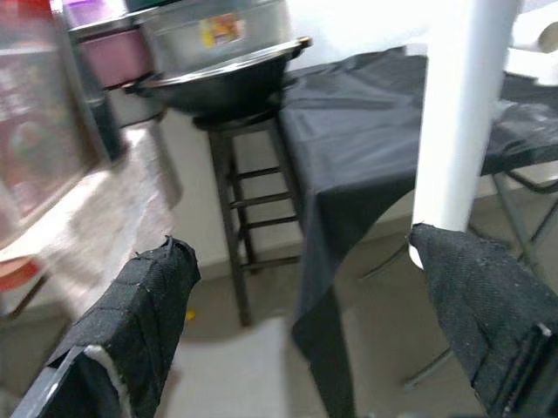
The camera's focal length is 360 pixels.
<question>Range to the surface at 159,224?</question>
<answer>76.2 centimeters</answer>
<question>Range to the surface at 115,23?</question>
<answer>77.2 centimeters</answer>
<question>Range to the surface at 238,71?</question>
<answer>74.4 centimeters</answer>
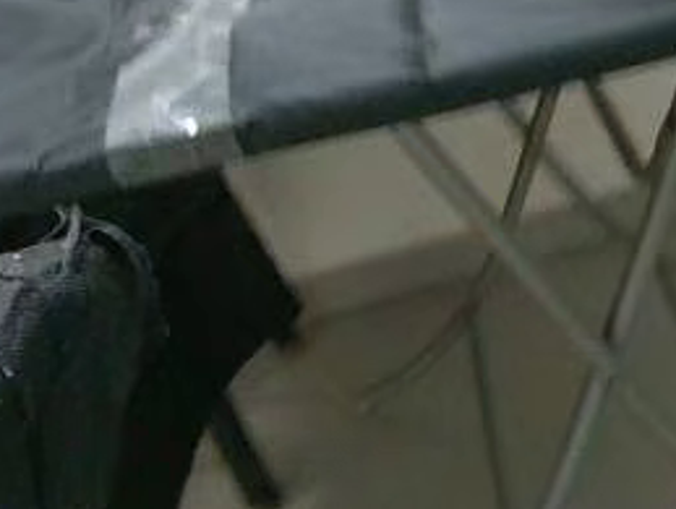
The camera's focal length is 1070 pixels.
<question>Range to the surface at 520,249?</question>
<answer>75.8 centimeters</answer>
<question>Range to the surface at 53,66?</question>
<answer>52.2 centimeters</answer>
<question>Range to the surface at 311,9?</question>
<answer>49.4 centimeters</answer>
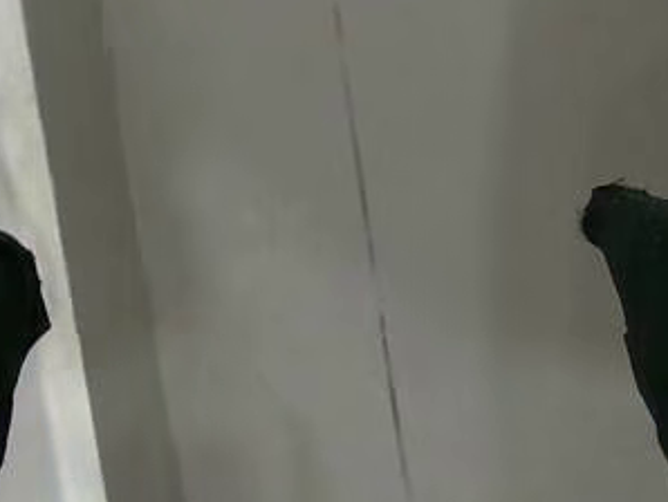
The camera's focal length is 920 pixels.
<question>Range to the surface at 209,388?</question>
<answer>61.8 centimeters</answer>
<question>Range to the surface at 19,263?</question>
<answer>9.8 centimeters</answer>
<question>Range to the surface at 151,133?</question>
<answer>59.1 centimeters</answer>
